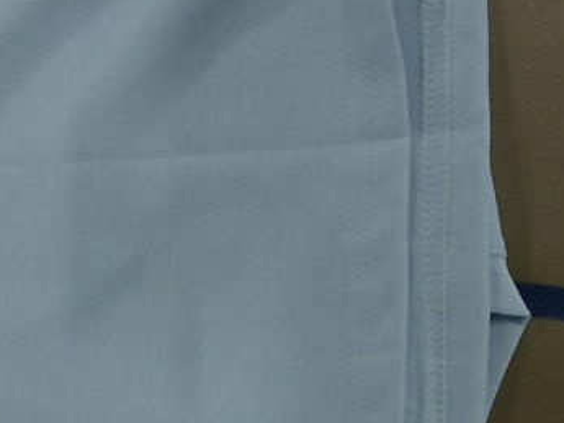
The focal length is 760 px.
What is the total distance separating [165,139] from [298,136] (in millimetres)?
43

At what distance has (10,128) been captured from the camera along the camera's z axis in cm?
25.8

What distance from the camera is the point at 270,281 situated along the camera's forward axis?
232 millimetres

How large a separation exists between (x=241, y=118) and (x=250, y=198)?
0.026m

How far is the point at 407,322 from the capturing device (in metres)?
0.218

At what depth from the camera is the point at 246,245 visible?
0.770ft

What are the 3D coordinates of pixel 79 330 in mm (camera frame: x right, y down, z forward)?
(-65, 38, 245)

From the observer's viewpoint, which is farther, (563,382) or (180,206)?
(180,206)

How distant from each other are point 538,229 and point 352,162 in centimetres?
5.9

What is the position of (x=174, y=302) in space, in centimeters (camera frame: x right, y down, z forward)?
(-3.4, 2.9, 23.9)

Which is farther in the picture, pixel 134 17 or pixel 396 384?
pixel 134 17

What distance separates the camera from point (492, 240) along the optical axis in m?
0.219

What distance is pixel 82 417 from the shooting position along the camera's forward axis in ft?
0.794

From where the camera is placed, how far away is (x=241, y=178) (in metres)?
0.238

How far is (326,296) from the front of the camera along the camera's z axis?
0.227m

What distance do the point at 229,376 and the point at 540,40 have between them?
0.453ft

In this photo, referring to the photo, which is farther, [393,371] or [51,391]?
[51,391]

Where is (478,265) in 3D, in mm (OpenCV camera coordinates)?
(56, 16, 214)

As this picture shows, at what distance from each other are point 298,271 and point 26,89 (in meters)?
0.110

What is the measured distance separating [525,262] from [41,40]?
0.172m

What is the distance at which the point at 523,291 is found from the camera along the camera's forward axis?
0.218 meters
